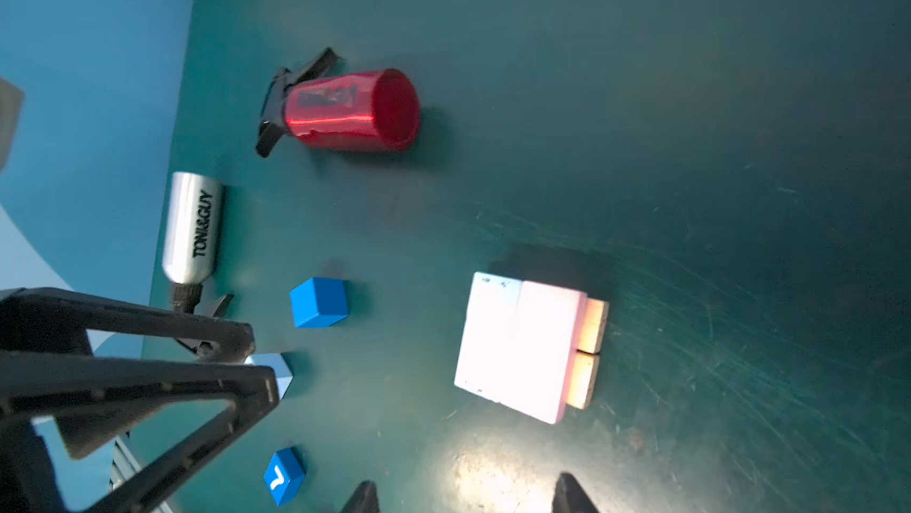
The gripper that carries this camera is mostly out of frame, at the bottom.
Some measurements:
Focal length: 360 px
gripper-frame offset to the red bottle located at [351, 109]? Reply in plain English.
About 6.5 cm to the left, 8.2 cm up and 20.1 cm forward.
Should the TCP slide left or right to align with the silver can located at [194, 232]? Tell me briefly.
Left.
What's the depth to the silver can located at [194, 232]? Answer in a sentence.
The camera is 38.9 cm from the silver can located at [194, 232].
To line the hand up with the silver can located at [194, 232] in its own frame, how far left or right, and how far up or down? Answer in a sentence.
The sideways and vertical offset from the gripper's axis to the silver can located at [194, 232] is 27.9 cm to the left and 3.2 cm down.
